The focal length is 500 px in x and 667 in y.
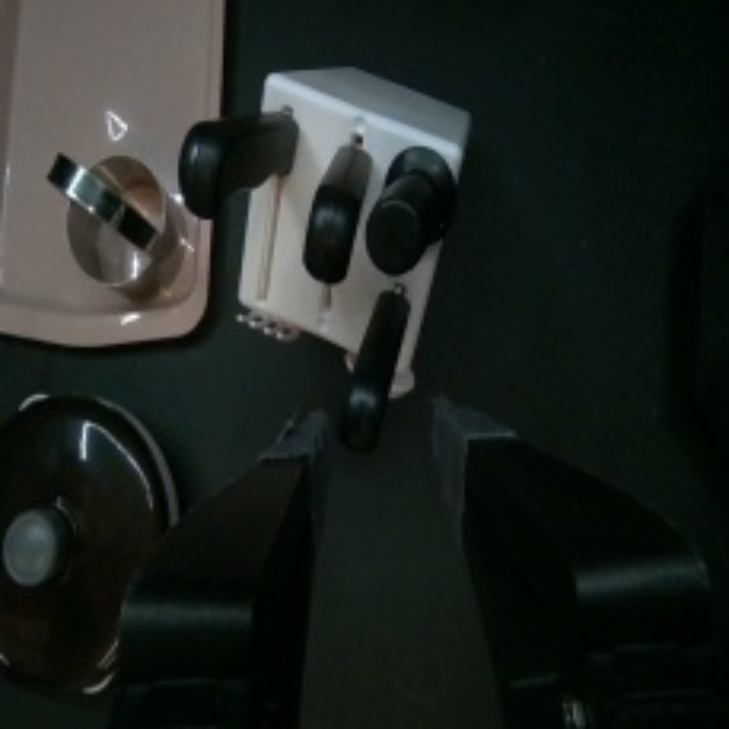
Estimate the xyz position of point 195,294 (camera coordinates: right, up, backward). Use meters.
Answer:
(-0.097, 0.030, -0.285)

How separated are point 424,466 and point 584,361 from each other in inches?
4.01

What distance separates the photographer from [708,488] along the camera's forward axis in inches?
10.83

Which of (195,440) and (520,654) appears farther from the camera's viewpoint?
(195,440)

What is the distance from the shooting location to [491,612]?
0.362 feet

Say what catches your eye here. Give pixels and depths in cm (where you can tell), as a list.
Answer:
- white knife block [348,205]: 12.1 cm
- paring knife [383,342]

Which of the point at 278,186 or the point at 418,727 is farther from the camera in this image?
the point at 418,727

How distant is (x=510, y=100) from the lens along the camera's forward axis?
1.002 feet

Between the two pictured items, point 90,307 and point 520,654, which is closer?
point 520,654

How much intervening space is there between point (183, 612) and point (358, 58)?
0.295m

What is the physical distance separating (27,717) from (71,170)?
9.28 inches

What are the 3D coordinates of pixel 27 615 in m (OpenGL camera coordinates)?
(-0.164, -0.092, -0.238)

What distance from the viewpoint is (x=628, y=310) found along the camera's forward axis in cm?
28.8

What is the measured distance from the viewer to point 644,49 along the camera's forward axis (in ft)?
0.999

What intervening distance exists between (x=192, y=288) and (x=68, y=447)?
9.0 centimetres

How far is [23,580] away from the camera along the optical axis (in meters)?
0.221

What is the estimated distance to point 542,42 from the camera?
1.012 feet

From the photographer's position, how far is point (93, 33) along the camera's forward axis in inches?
12.26
